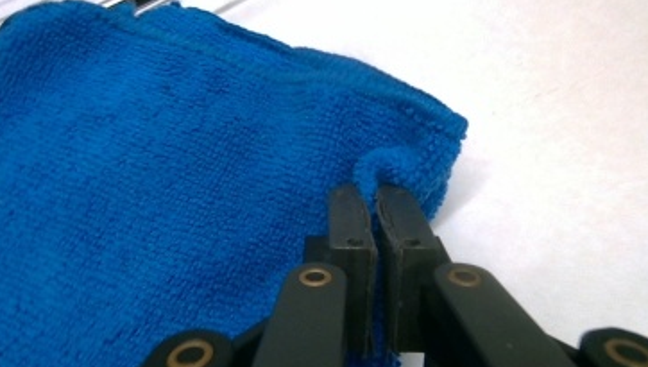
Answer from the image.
Input: the surface at 142,0 or the surface at 174,317 nearer to camera
A: the surface at 142,0
B: the surface at 174,317
Output: B
Input: The surface at 494,47 — depth?
A: 7.2 centimeters
B: 3.4 centimeters
C: 15.1 centimeters
D: 1.6 centimeters
Output: C
Input: Identify the one closer to the camera: the surface at 314,74 or the surface at 550,364.
A: the surface at 314,74
B: the surface at 550,364
Output: B
Input: Depth reading at the surface at 237,83?
A: 53.0 centimeters
B: 32.0 centimeters
C: 11.6 centimeters
D: 19.3 centimeters
Output: C
Input: What distance is the surface at 419,169 from the camera at?
A: 21.3 centimeters
B: 9.7 centimeters
Output: B
Input: Measure the surface at 237,83 to the surface at 174,317, straight line.
A: 12.2 centimeters
B: 6.7 centimeters
Output: B
